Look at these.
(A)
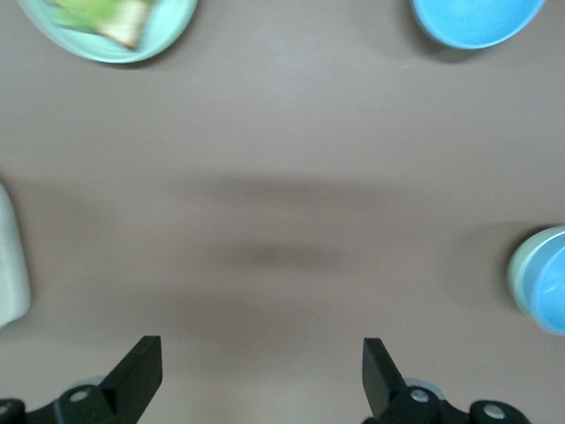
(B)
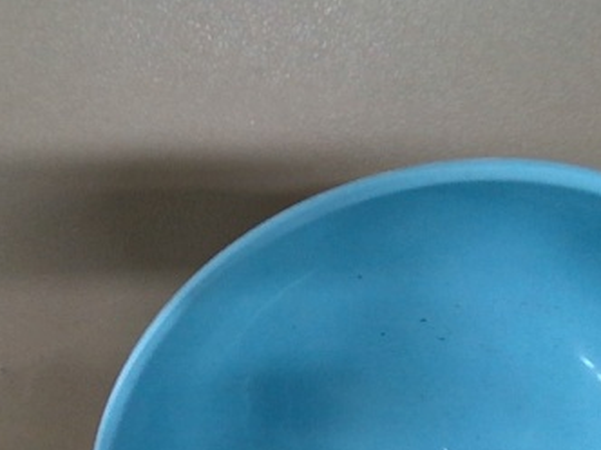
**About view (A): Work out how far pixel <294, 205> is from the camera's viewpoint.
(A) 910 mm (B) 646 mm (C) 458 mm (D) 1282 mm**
(C) 458 mm

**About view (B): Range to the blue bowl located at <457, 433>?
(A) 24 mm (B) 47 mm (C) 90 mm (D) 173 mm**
(D) 173 mm

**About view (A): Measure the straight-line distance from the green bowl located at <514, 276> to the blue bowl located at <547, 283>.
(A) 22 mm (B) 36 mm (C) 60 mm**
(B) 36 mm

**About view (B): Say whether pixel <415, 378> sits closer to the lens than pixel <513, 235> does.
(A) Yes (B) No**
(B) No

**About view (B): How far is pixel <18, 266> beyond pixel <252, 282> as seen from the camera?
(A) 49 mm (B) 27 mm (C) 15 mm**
(B) 27 mm

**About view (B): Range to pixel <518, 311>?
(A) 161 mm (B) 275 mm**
(A) 161 mm

